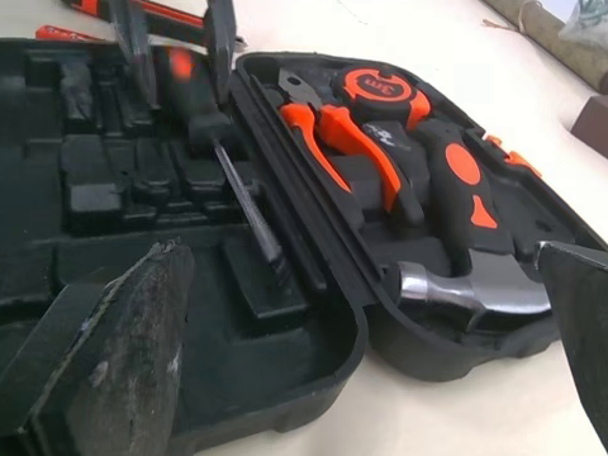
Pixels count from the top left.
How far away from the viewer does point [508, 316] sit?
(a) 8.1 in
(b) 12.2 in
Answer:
a
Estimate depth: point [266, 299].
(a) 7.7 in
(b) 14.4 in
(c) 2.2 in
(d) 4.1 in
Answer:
a
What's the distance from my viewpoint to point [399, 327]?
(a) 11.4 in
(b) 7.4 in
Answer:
b
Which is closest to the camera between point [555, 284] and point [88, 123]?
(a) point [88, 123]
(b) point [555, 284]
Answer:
b
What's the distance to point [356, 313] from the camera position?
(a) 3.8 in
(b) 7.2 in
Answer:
b
